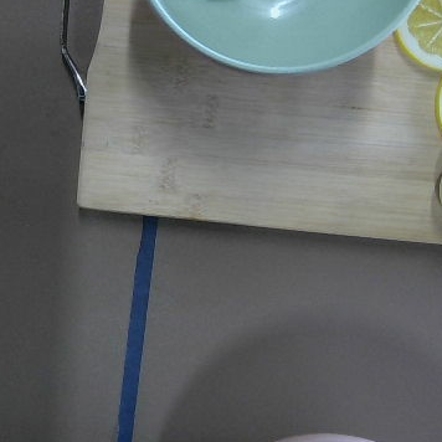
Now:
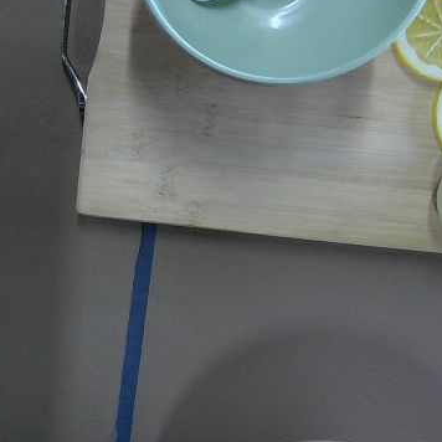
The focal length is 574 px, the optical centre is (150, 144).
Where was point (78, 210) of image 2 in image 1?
[79, 204]
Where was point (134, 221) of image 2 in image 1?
[135, 214]
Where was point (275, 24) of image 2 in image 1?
[275, 14]
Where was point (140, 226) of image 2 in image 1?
[142, 219]
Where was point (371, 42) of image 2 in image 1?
[373, 31]
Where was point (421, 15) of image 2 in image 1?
[423, 4]
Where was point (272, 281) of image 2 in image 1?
[274, 273]
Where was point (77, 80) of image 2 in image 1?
[77, 73]
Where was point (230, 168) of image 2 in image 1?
[231, 160]
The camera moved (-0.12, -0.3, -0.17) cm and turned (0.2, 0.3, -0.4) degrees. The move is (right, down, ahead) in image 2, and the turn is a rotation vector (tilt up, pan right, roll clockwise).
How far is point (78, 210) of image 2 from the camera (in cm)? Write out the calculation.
In image 1: (79, 204)
Lens distortion: small
Without the rotation = (79, 204) rotated by (-0.2, -0.3, 0.4) degrees = (75, 206)
Parallax in y = 206 - 210 = -4 px, too small to triangulate
Depth ≈ 33.3 cm
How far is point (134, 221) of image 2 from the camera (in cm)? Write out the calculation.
In image 1: (135, 214)
Lens distortion: small
Without the rotation = (135, 214) rotated by (-0.2, -0.3, 0.4) degrees = (131, 216)
Parallax in y = 216 - 221 = -5 px, too small to triangulate
Depth ≈ 34.1 cm
